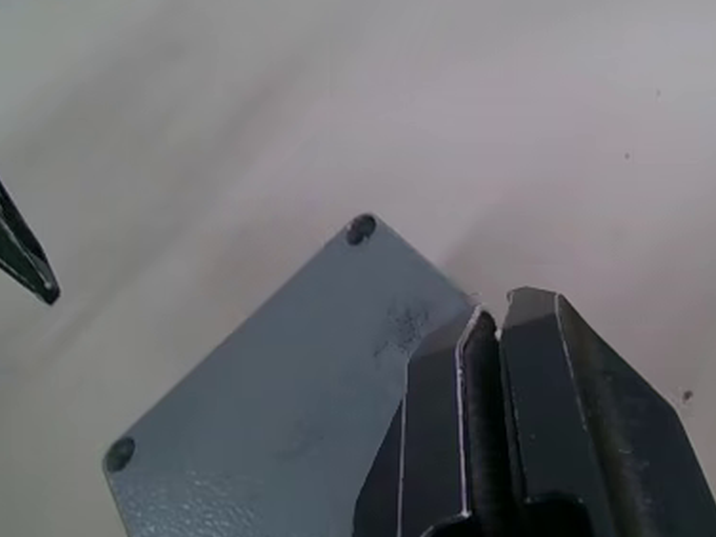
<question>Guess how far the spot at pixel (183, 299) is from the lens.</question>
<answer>25.5 centimetres</answer>
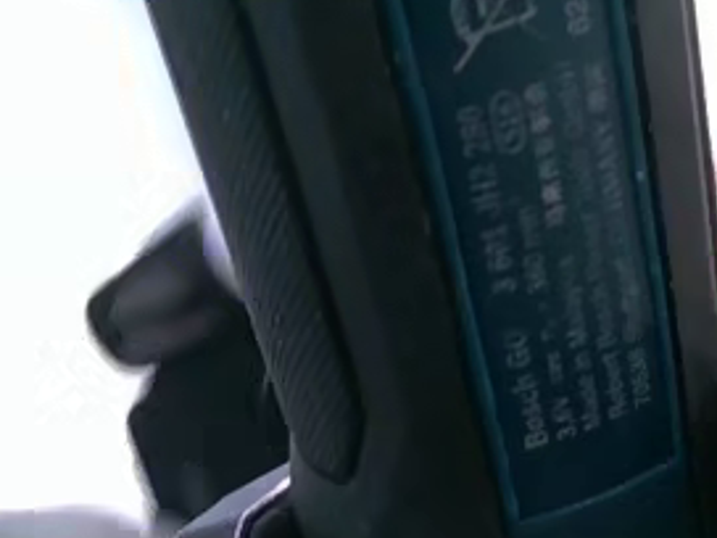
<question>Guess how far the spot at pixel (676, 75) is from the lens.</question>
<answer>6.2 centimetres</answer>
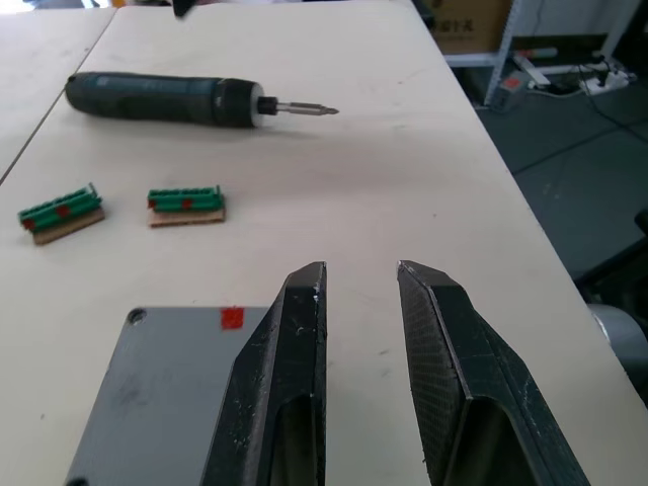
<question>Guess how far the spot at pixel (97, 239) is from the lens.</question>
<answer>25.8 centimetres</answer>
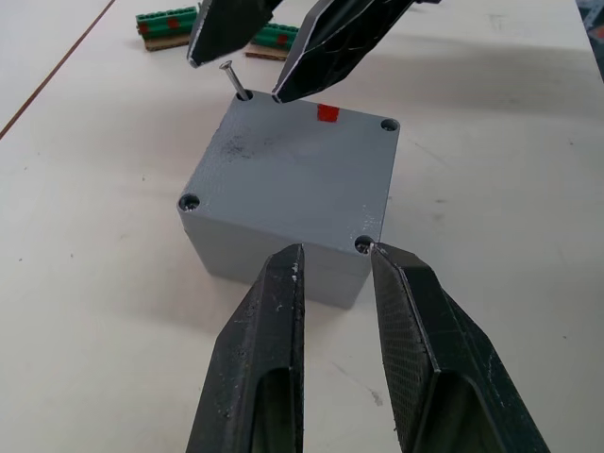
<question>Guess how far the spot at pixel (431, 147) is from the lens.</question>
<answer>23.0 centimetres</answer>
